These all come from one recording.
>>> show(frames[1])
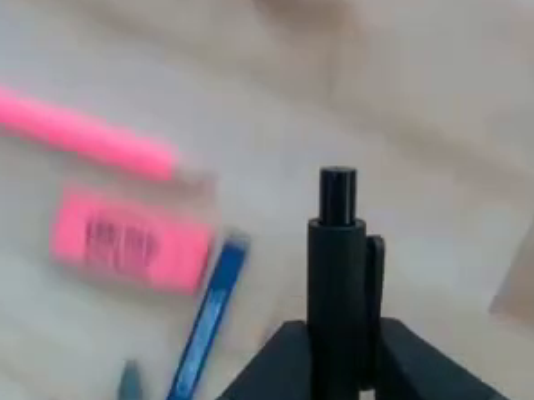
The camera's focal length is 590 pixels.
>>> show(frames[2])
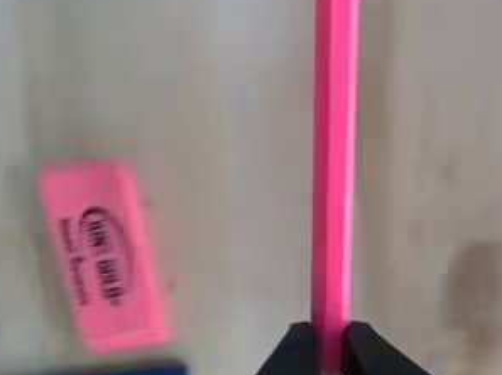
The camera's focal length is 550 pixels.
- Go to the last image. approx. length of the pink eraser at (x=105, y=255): 5 cm
